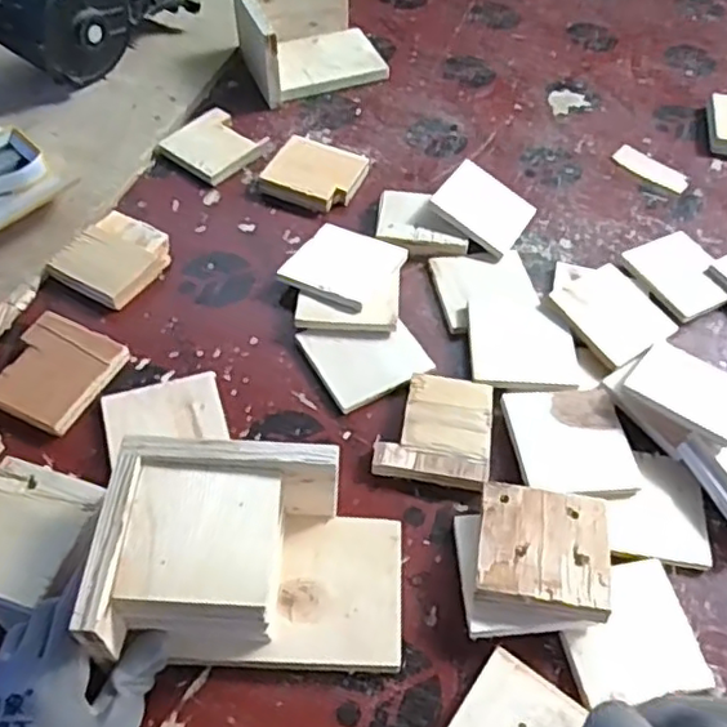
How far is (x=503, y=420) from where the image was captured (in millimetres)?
598

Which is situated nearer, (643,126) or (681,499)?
(681,499)

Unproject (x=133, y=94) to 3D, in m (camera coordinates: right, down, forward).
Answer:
(-0.261, -0.305, 0.837)

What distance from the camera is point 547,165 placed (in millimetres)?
805

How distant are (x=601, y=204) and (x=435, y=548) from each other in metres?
0.426

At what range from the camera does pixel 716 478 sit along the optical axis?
56.3 centimetres

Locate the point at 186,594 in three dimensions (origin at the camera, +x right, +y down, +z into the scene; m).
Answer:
(-0.105, 0.137, 0.445)

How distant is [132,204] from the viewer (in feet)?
2.440

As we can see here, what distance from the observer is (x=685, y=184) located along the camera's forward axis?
31.29 inches

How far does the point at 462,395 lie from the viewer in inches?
23.96

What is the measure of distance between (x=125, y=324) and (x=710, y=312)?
0.537m

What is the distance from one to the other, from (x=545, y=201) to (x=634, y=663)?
18.19 inches

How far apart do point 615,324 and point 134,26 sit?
2.094 feet

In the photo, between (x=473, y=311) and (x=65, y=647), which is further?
(x=473, y=311)

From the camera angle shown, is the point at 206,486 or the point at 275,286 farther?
the point at 275,286

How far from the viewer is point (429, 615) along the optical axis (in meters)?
0.522

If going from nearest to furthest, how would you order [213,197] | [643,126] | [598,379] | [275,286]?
[598,379]
[275,286]
[213,197]
[643,126]

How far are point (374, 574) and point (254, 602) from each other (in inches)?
4.14

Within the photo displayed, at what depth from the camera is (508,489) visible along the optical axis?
55.0 centimetres

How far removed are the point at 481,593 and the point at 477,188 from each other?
405mm

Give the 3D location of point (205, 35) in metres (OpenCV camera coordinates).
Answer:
(-0.194, -0.404, 0.907)

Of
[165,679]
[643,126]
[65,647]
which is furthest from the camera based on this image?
[643,126]

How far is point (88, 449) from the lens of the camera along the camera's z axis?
1.925ft
